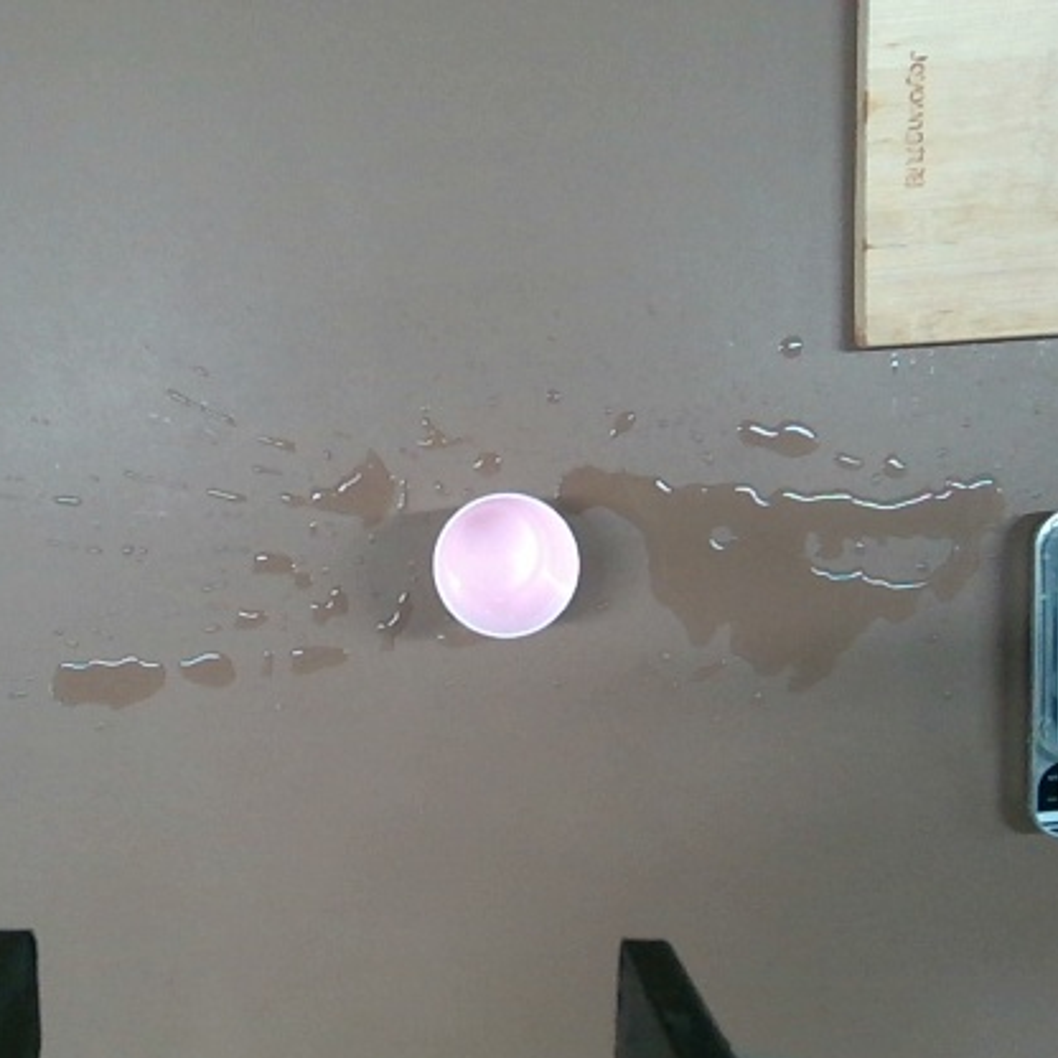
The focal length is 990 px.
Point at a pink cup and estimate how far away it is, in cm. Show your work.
Location: (504, 568)
Edges: (433, 567), (581, 567)
Span in the image = 581 − 433 = 148 px
True span ≈ 8.4 cm
Distance = focal length × true span ÷ span in the image = 990 × 8.4 ÷ 148 = 56.2 cm
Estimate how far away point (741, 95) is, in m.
0.55
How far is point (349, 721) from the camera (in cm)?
62.6
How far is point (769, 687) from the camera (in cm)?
61.6
